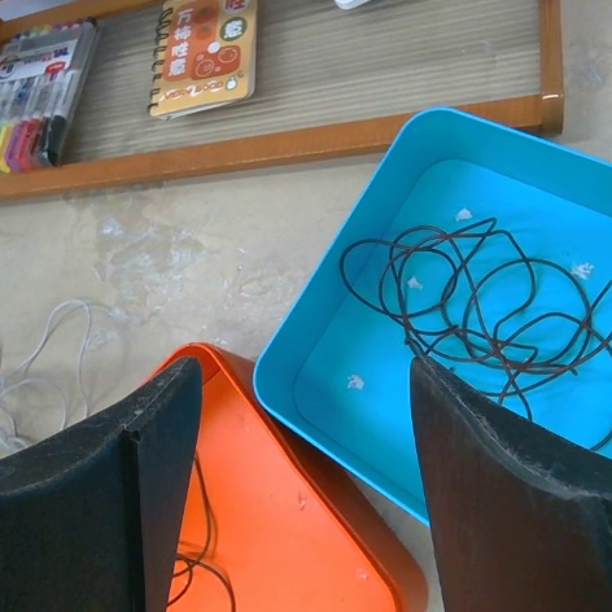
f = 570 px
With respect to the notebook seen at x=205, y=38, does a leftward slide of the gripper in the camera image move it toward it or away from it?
Toward it.
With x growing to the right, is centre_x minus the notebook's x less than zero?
No.
